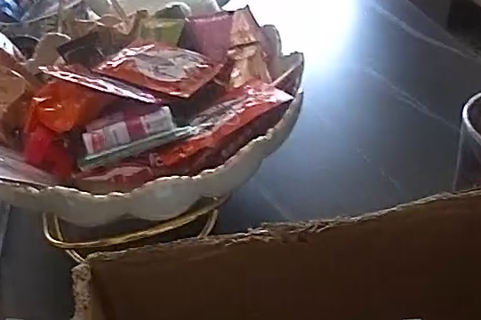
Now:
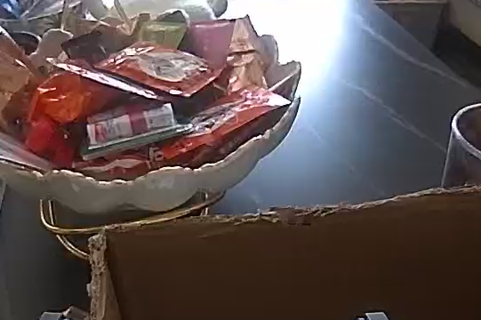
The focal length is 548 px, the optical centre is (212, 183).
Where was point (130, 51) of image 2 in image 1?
[128, 51]
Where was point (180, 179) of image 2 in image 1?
[178, 188]
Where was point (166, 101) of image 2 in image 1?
[164, 104]
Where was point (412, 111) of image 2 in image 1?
[425, 92]
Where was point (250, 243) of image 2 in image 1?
[244, 263]
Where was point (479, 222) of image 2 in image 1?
out of view
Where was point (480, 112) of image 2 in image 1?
out of view
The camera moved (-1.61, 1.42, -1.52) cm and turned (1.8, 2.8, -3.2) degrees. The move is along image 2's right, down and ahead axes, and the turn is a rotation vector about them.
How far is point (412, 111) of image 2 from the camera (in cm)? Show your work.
In image 1: (425, 92)
Lens distortion: too large to triangulate
Depth ≈ 60.4 cm
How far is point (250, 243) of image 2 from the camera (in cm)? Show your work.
In image 1: (244, 263)
Lens distortion: small
Corrected for the turn = (244, 263) rotated by (-1.8, -2.8, 3.2) degrees = (212, 281)
Parallax in x = 212 − 250 = -38 px
Pixels from centre = 212 − 212 = 0 px
Depth = (focal length × move right − pixels from centre × move ahead) / parallax = (548 × (-1.61) − 0 × (-1.52)) / (-38) = (-882.28 − 0) / (-38) = -882.28 / (-38) = 23.2 cm
